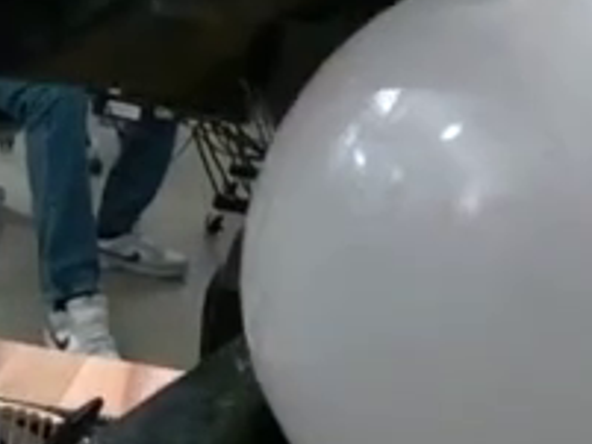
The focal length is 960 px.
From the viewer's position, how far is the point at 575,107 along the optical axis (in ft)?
0.24

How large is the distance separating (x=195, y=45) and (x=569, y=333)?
0.184 ft

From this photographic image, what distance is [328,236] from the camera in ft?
0.26

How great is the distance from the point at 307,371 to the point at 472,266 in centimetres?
1.7

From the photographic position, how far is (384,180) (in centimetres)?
7.6

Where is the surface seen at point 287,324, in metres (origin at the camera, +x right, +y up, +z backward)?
(0.000, -0.009, -0.080)

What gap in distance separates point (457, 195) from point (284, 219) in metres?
0.02

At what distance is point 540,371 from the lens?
0.07 metres

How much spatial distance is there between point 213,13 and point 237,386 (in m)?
0.04

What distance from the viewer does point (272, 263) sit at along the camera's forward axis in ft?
0.27

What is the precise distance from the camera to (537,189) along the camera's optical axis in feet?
0.23

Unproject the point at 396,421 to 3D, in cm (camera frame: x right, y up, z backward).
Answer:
(0.8, -1.5, -7.4)

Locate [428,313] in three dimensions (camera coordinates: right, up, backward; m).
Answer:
(0.010, -0.007, -0.073)

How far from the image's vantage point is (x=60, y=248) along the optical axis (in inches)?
89.41

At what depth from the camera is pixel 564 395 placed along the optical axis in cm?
6.9

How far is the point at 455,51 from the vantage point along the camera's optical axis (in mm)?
78
